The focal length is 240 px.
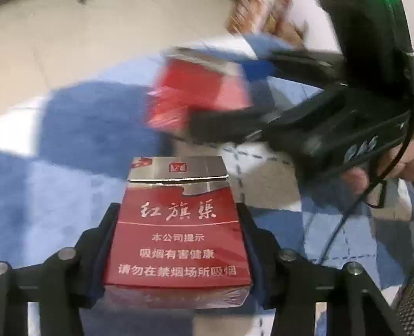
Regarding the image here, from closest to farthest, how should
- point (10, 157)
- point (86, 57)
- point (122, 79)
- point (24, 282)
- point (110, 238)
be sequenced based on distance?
1. point (24, 282)
2. point (110, 238)
3. point (10, 157)
4. point (122, 79)
5. point (86, 57)

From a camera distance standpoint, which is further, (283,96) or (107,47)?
(107,47)

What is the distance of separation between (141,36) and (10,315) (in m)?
1.271

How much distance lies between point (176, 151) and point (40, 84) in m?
0.918

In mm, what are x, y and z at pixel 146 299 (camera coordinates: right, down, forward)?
(-22, 52, 81)

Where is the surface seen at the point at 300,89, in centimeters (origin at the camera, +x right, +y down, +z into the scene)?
(12.6, -10.0, 28.6)

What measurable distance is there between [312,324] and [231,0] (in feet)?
6.655

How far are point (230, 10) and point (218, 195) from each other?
70.01 inches

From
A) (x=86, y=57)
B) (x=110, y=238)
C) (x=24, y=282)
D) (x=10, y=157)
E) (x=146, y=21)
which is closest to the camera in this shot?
(x=24, y=282)

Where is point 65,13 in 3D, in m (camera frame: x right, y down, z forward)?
(-0.790, -0.883, 0.986)

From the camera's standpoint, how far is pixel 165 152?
0.197 meters

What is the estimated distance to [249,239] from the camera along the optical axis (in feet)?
0.301

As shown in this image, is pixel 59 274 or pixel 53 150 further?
pixel 53 150

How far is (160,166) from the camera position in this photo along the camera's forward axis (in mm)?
129

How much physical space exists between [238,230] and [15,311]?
0.090 m

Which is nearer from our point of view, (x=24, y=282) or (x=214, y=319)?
(x=24, y=282)

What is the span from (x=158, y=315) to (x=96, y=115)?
0.170m

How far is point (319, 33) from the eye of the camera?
1063 mm

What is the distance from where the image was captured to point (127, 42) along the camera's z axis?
100.8 centimetres

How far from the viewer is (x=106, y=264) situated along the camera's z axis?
0.255 ft

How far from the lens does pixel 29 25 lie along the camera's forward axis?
873 millimetres

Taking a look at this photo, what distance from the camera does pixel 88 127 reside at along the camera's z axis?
0.182 metres

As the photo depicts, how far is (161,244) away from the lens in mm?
89
